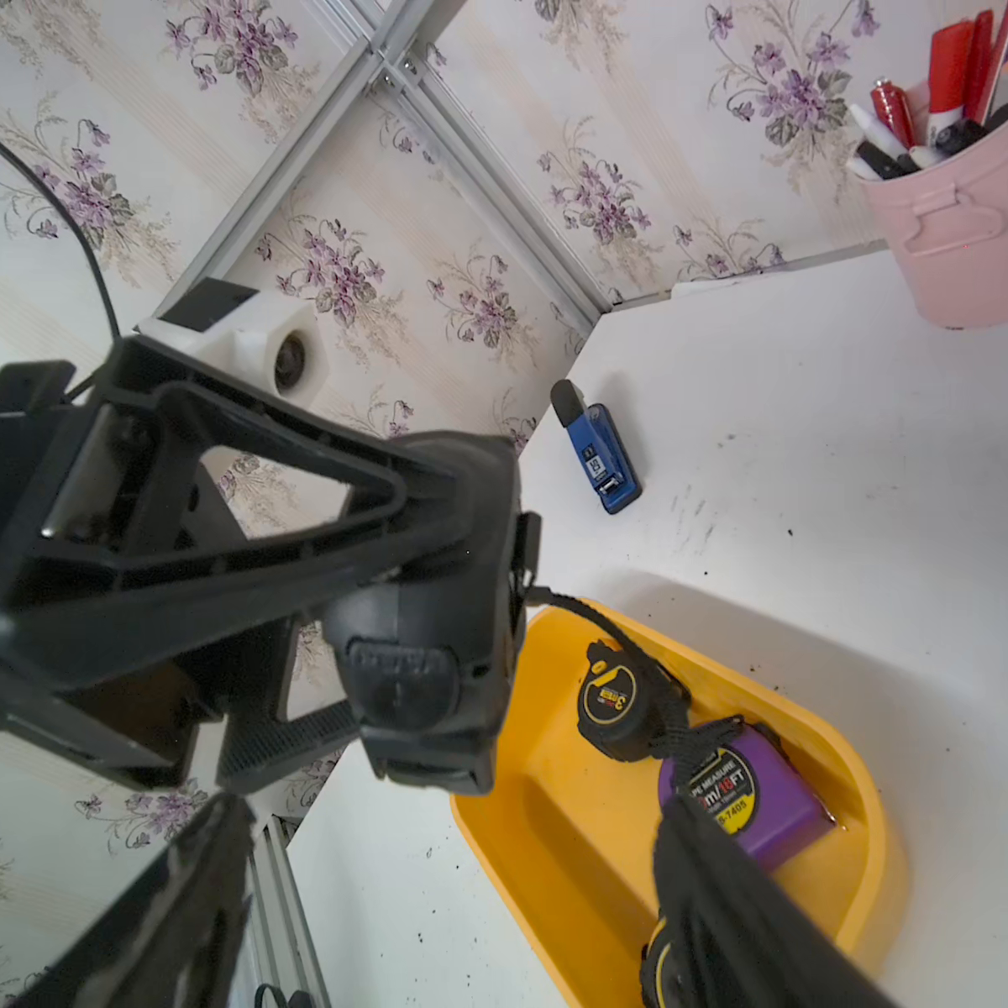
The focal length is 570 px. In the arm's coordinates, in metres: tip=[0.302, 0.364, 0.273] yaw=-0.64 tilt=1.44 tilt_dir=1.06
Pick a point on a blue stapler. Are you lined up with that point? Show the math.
Blue stapler: pixel (601, 455)
Going straight down, the gripper lands: below the picture
Gap right in the picture ≈ -0.025 m
Gap up in the picture ≈ 0.380 m
Picture right, in the arm's axes = (cos(yaw), sin(yaw)) = (cos(-0.64), sin(-0.64)) = (0.802, -0.597)
Picture up, in the arm's axes = (-sin(yaw), cos(yaw)) = (0.597, 0.802)
Move = gap right · picture right + gap up · picture up = -0.025 · (0.802, -0.597) + 0.380 · (0.597, 0.802) = (0.207, 0.320) m
Goal = tip + move = (0.302, 0.364) + (0.207, 0.320) = (0.509, 0.684) m
Distance to move = √(0.207² + 0.320²) = 0.381 m
Lined up (within 0.02 m)? 0.381 ≥ 0.02, so no
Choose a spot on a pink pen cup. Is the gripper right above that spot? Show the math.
Pink pen cup: pixel (991, 220)
Going straight down, the gripper lands: below the picture
Gap right in the picture ≈ 0.230 m
Gap up in the picture ≈ 0.289 m
Picture right, in the arm's axes = (cos(yaw), sin(yaw)) = (cos(-0.64), sin(-0.64)) = (0.802, -0.597)
Picture up, in the arm's axes = (-sin(yaw), cos(yaw)) = (0.597, 0.802)
Move = gap right · picture right + gap up · picture up = 0.230 · (0.802, -0.597) + 0.289 · (0.597, 0.802) = (0.357, 0.094) m
Goal = tip + move = (0.302, 0.364) + (0.357, 0.094) = (0.659, 0.458) m
Distance to move = √(0.357² + 0.094²) = 0.369 m
Lined up (within 0.02 m)? 0.369 ≥ 0.02, so no
